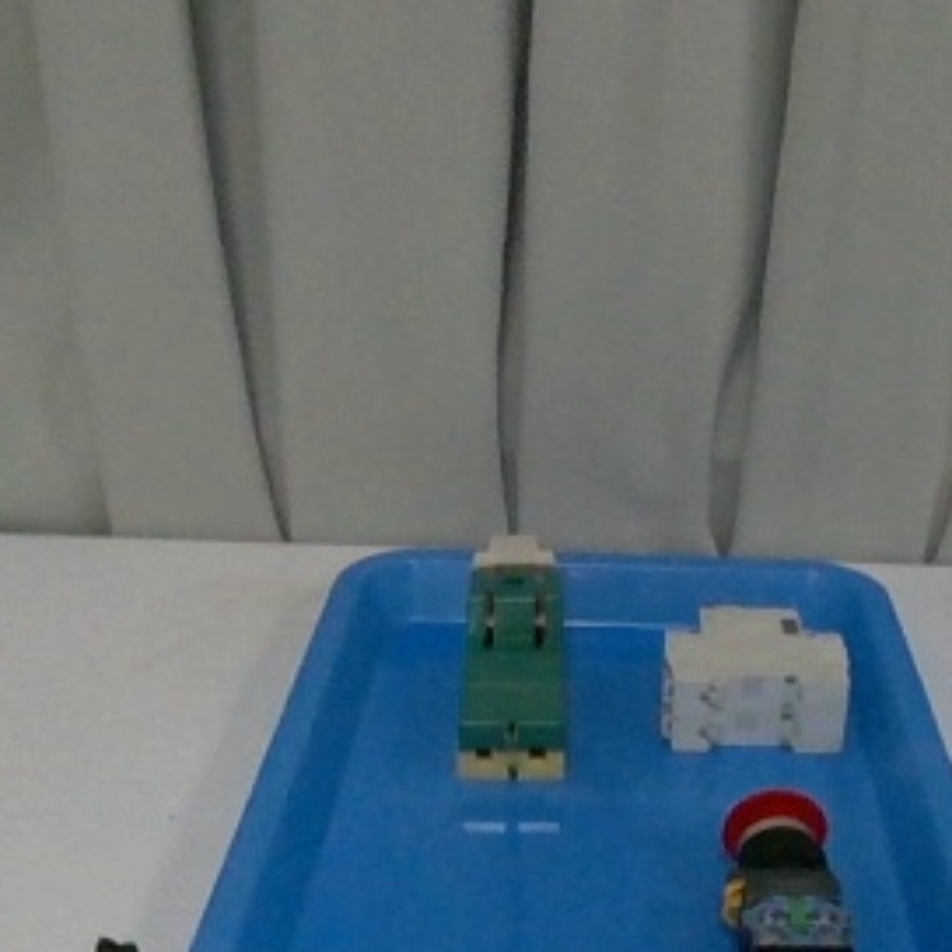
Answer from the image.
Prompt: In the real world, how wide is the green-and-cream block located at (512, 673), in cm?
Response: 4.2

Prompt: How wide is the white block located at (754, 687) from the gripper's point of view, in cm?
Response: 7.6

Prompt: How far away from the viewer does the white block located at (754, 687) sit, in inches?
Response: 22.9

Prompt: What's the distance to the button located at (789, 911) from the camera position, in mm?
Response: 458

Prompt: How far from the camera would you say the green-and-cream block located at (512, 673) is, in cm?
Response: 58.9

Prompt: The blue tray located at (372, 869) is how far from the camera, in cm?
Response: 52.2

